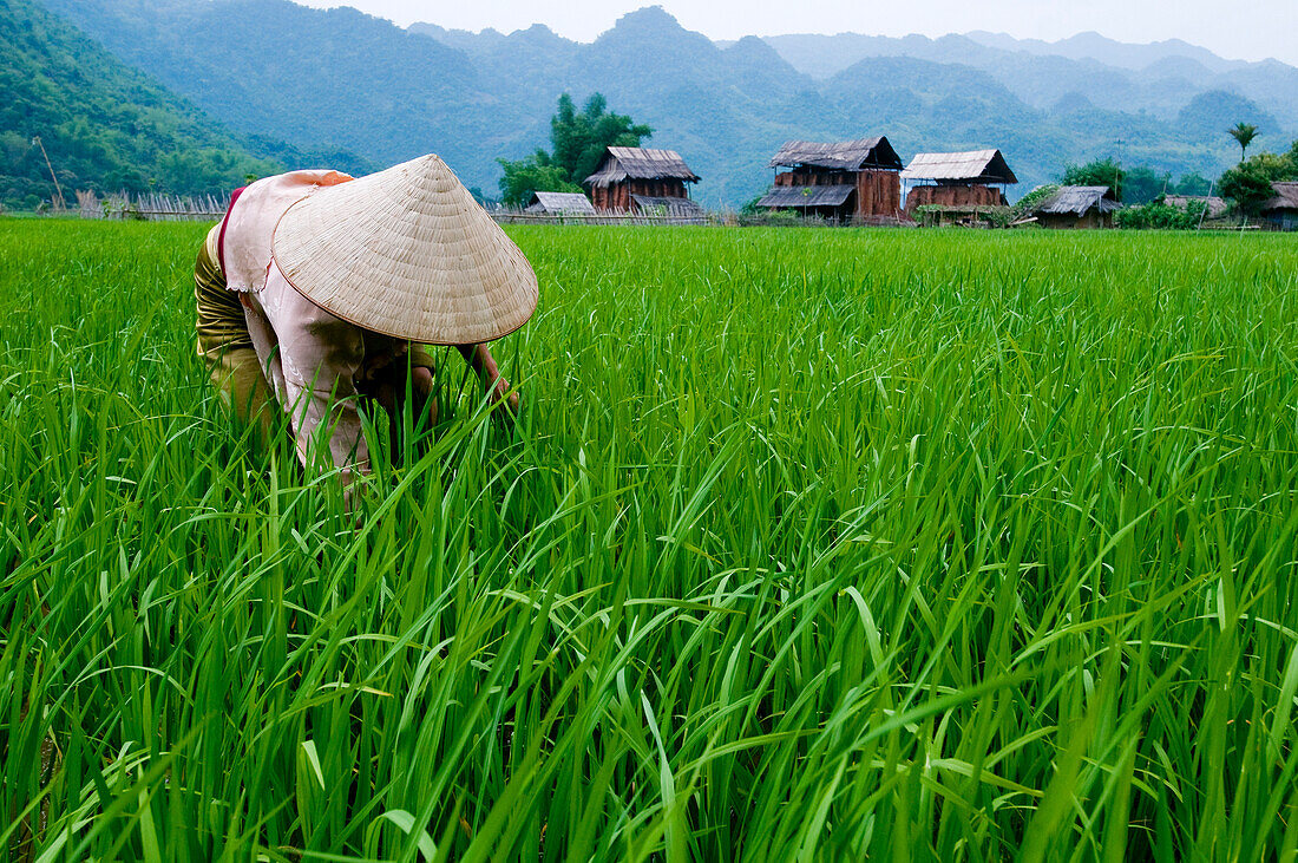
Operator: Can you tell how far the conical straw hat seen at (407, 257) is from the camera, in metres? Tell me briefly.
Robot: From the lens, the conical straw hat seen at (407, 257) is about 1.63 m away.
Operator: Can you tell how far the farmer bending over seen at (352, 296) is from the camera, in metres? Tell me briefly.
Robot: From the lens, the farmer bending over seen at (352, 296) is about 1.61 m away.
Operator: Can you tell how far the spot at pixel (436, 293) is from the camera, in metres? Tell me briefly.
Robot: From the lens, the spot at pixel (436, 293) is about 1.64 m away.
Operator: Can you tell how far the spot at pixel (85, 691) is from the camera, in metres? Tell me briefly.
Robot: From the lens, the spot at pixel (85, 691) is about 1.23 m away.
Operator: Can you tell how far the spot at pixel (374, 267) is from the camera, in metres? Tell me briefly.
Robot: From the lens, the spot at pixel (374, 267) is about 1.62 m away.
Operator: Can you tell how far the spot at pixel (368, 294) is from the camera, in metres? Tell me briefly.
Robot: From the lens, the spot at pixel (368, 294) is about 1.61 m away.
